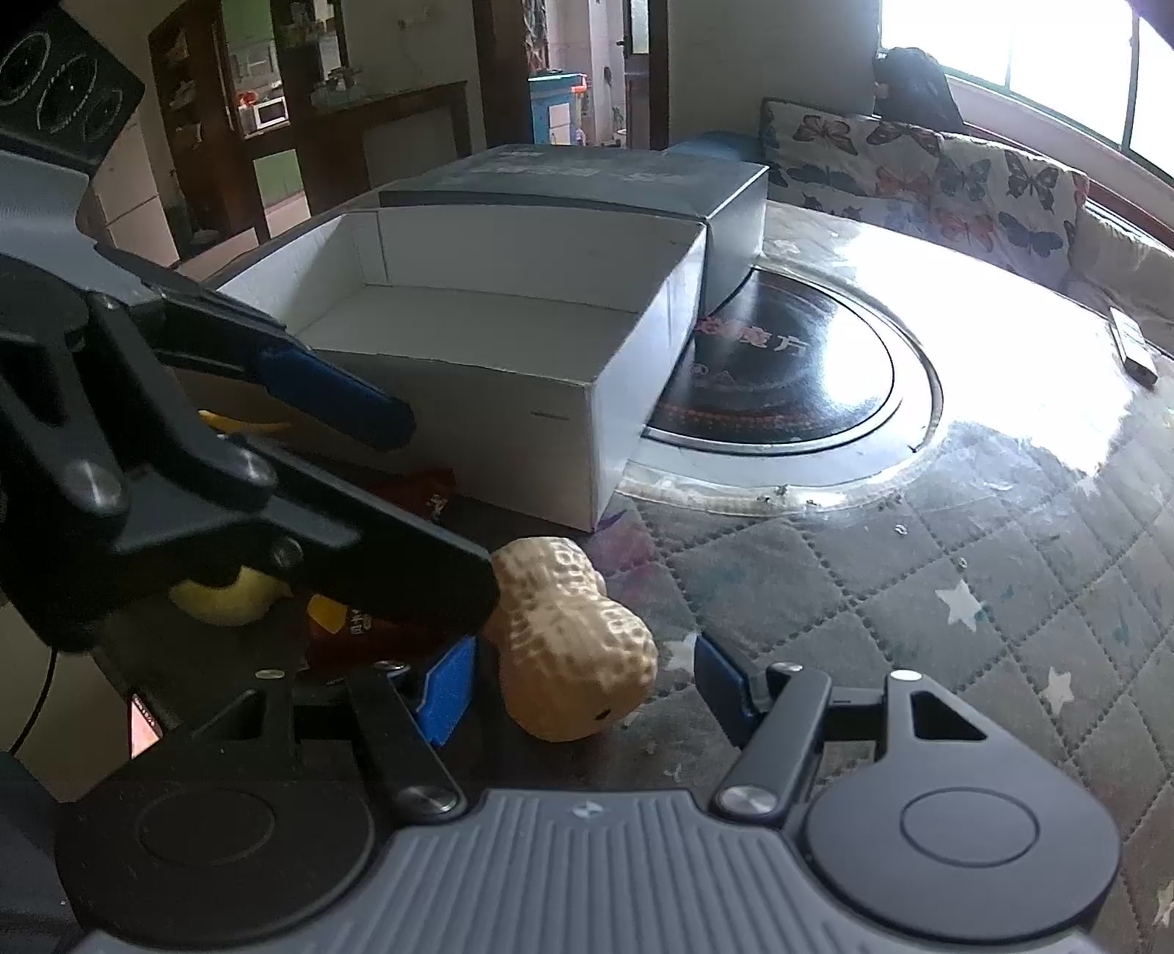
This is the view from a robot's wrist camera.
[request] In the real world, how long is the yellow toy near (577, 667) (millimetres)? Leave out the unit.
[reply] 54
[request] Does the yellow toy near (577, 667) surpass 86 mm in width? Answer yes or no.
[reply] No
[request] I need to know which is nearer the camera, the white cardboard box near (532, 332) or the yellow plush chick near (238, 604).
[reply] yellow plush chick
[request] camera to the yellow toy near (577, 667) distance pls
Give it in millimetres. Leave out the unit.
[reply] 126
